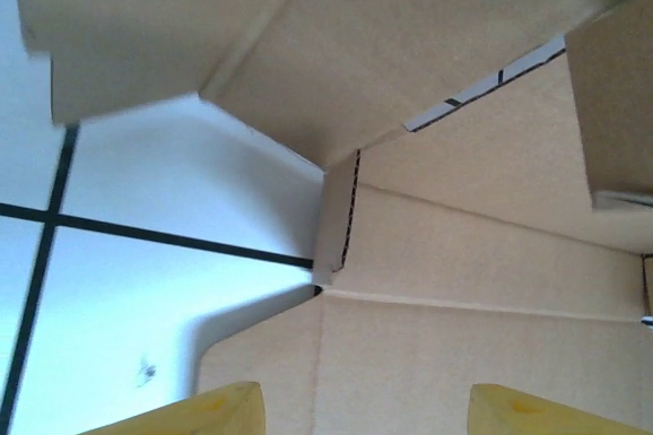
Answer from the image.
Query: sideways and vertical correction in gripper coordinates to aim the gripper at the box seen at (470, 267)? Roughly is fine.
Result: Right by 2 in; down by 2 in
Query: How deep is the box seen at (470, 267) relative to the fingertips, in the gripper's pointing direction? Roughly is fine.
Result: About 6 in
